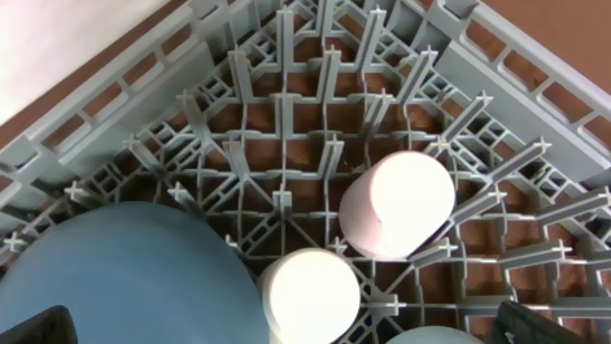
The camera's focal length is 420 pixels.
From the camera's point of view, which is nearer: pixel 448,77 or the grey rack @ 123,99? the grey rack @ 123,99
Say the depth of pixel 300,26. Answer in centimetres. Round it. 43 cm
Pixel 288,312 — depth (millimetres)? 252 mm
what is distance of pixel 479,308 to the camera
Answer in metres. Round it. 0.34 m
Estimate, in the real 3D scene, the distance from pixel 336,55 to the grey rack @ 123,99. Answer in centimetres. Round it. 18 cm
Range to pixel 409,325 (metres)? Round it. 0.35 m
